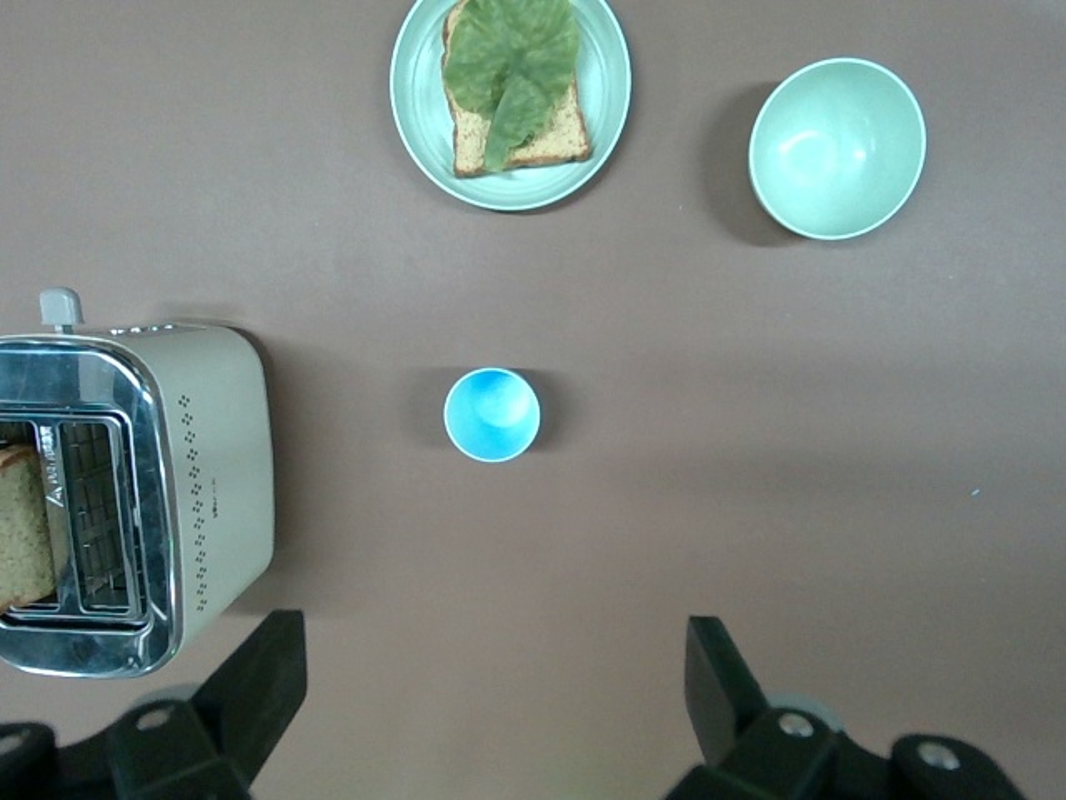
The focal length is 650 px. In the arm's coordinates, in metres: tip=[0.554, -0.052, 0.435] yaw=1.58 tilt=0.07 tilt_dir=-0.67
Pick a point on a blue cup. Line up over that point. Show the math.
Blue cup: at (490, 407)
Where the gripper would land: (547, 407)
Gap right in the picture ≈ -0.052 m
Gap up in the picture ≈ 0.002 m
Picture right, in the arm's axes = (cos(yaw), sin(yaw)) = (cos(1.58), sin(1.58)) = (-0.009, 1.000)
Picture up, in the arm's axes = (-sin(yaw), cos(yaw)) = (-1.000, -0.009)
Move = gap right * picture right + gap up * picture up = -0.052 * (-0.009, 1.000) + 0.002 * (-1.000, -0.009) = (-0.002, -0.052) m
Goal = tip + move = (0.554, -0.052) + (-0.002, -0.052) = (0.552, -0.104) m
Length of the move = sqrt((-0.002)^2 + (-0.052)^2) = 0.052 m
Lined up before the move (within 0.02 m)? 0.052 >= 0.02, so no
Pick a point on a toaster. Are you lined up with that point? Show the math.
Toaster: at (145, 424)
Where the gripper would land: (547, 407)
Gap right in the picture ≈ -0.263 m
Gap up in the picture ≈ 0.018 m (measured in the arm's xy plane; from this camera angle, the point appears below the landing spot)
Picture right, in the arm's axes = (cos(yaw), sin(yaw)) = (cos(1.58), sin(1.58)) = (-0.009, 1.000)
Picture up, in the arm's axes = (-sin(yaw), cos(yaw)) = (-1.000, -0.009)
Move = gap right * picture right + gap up * picture up = -0.263 * (-0.009, 1.000) + 0.018 * (-1.000, -0.009) = (-0.016, -0.263) m
Goal = tip + move = (0.554, -0.052) + (-0.016, -0.263) = (0.538, -0.315) m
Length of the move = sqrt((-0.016)^2 + (-0.263)^2) = 0.263 m
Lined up (within 0.02 m)? 0.263 >= 0.02, so no
